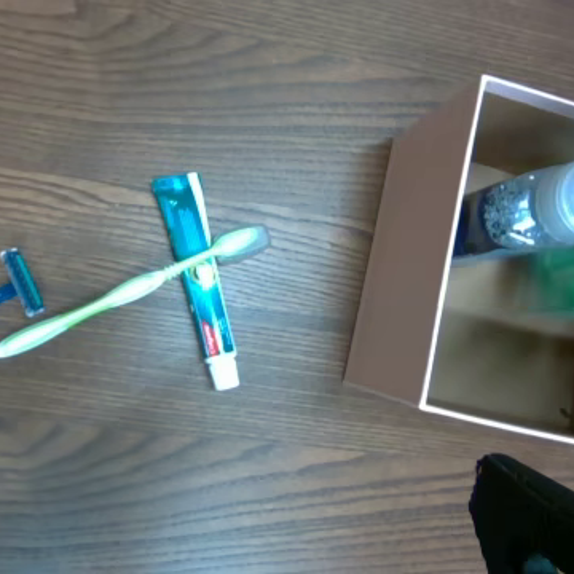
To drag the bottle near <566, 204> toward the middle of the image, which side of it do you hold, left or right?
left
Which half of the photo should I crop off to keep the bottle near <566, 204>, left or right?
left
